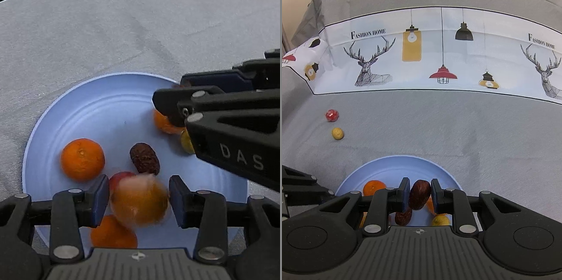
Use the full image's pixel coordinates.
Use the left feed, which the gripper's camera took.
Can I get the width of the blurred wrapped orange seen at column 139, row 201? 3.3 cm
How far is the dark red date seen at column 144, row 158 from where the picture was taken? 20.8 cm
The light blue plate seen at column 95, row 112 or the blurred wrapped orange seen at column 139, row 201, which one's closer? the blurred wrapped orange
